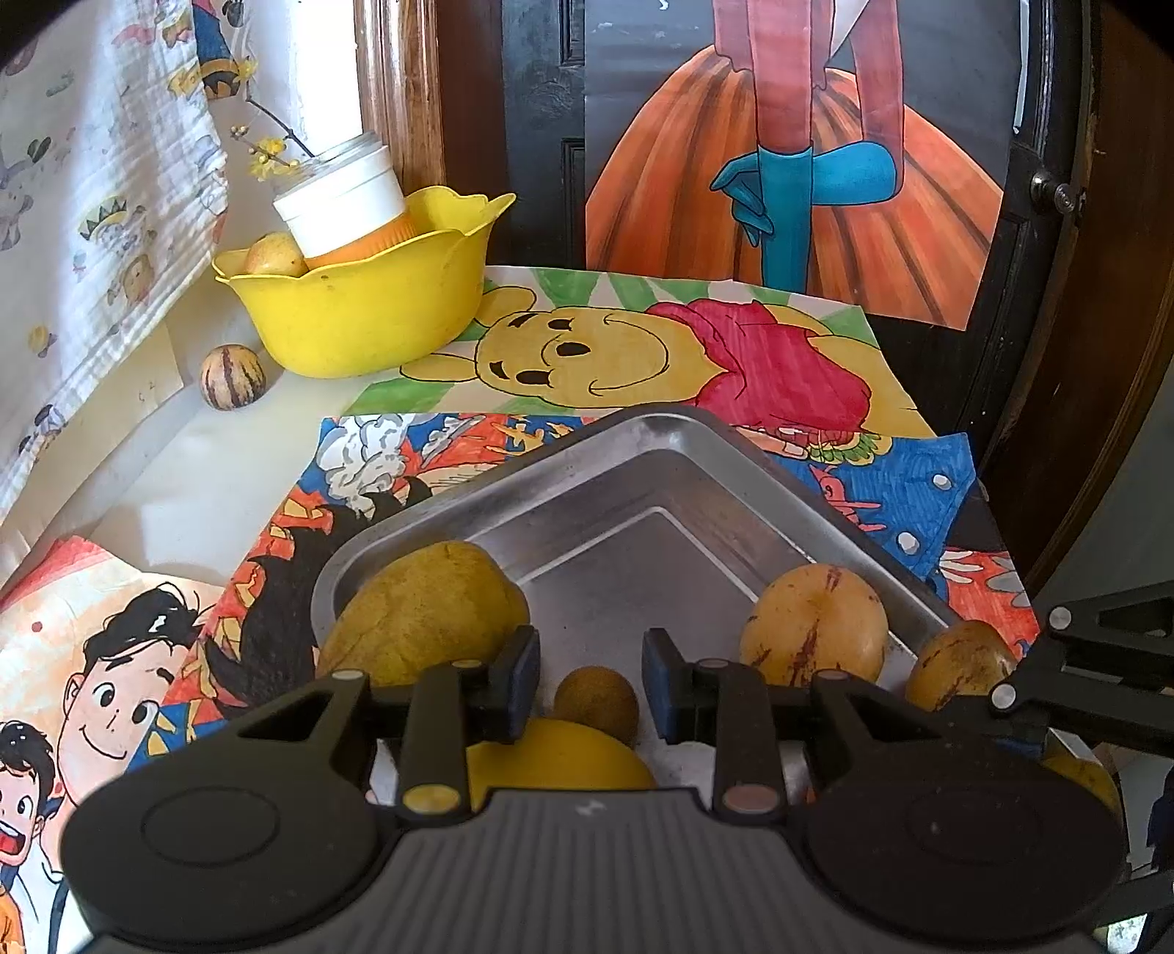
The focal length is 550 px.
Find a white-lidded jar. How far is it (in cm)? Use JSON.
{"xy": [344, 210], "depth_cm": 27.2}
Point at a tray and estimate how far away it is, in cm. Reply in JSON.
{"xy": [650, 518], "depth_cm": 23.6}
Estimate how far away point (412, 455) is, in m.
0.277
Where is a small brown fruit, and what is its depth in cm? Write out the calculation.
Position in the image: (596, 697)
Edge pixels: (559, 685), (639, 714)
Size in the image = √((639 − 559)² + (714 − 685)²) = 85 px
Actual size ≈ 2.6 cm
Distance from the camera = focal length × actual size / size in the image = 550 × 2.6 / 85 = 16.8 cm
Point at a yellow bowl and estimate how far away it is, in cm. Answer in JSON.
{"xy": [376, 312], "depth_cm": 29.6}
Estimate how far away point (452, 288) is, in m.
0.322
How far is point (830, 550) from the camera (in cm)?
20.9
